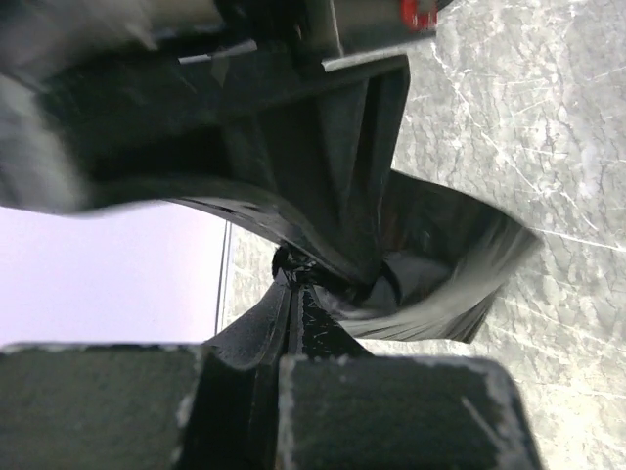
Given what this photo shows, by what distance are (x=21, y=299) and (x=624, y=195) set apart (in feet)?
2.216

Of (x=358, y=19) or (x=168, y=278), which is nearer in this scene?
(x=358, y=19)

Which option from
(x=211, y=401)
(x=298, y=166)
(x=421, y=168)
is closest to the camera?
(x=211, y=401)

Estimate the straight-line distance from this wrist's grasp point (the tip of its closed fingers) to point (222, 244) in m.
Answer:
0.618

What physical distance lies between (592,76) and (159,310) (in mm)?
649

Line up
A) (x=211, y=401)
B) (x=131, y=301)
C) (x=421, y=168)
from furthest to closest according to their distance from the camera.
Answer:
(x=131, y=301) → (x=421, y=168) → (x=211, y=401)

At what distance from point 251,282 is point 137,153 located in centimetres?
60.6

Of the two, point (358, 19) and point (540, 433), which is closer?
point (358, 19)

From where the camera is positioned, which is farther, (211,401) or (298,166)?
(298,166)

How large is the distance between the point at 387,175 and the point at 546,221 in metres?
0.307

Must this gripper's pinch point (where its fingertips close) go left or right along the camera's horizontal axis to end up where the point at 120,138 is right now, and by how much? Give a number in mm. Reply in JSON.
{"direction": "left", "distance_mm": 18}

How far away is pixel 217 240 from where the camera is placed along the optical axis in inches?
28.99

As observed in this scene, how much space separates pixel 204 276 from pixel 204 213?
0.116 m

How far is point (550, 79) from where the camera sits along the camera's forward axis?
38.1cm

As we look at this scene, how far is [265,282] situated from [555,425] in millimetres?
420

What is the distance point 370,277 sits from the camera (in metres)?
0.137

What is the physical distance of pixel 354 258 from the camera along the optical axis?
4.90 inches

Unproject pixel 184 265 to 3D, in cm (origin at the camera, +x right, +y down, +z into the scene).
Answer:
(-22.6, 5.0, 67.8)

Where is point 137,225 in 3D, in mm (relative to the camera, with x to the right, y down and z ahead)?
(-281, -19, 614)

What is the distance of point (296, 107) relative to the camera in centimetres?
9.0

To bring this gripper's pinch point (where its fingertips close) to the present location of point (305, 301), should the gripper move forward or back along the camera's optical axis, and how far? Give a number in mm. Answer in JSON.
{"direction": "back", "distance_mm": 37}

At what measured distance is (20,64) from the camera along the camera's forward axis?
0.128 ft

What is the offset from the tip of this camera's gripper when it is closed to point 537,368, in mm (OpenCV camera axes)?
(213, 103, 199)

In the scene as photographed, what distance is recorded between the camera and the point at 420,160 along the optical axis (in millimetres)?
467

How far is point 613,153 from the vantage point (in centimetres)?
33.6

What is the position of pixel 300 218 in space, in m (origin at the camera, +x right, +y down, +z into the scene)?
(-0.003, -0.005, 0.094)

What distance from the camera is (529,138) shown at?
386mm
